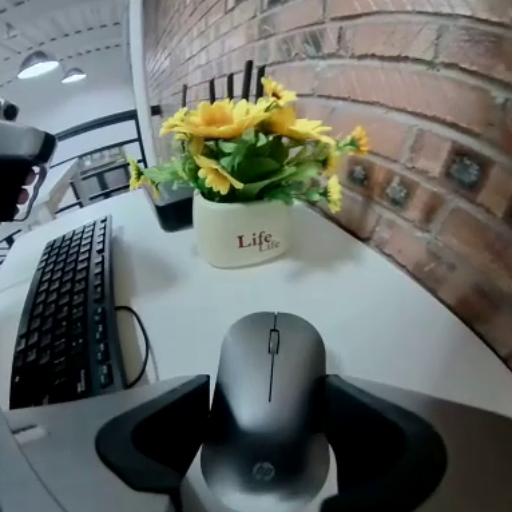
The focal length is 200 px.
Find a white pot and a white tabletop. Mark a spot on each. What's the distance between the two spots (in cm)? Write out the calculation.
White pot: at (238, 233), depth ≈ 20.4 cm
White tabletop: at (412, 308), depth ≈ 20.0 cm
Difference across the image ≈ 21.4 cm
Depth difference = 20.4 - 20.0 = 0.4 cm
Straight-line distance = √(difference across the image² + depth difference²) = √(21.4² + 0.4²) = 21.4 cm
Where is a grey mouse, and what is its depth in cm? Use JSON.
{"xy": [265, 409], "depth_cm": 7.6}
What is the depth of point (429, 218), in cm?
18.9
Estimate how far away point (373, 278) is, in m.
0.231
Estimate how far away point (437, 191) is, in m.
0.169
